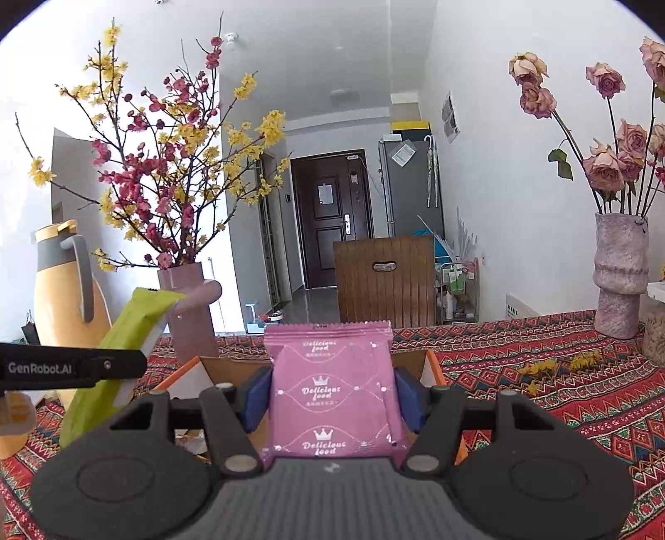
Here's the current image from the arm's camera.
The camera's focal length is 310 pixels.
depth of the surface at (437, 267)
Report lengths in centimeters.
Around 200.1 cm.

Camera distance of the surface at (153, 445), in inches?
Around 2.1 in.

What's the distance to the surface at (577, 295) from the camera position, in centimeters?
76.3 cm from the camera.

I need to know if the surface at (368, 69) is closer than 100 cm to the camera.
no

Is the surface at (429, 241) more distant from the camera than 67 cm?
yes

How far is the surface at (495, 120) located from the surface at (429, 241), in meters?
Approximately 0.787 m.

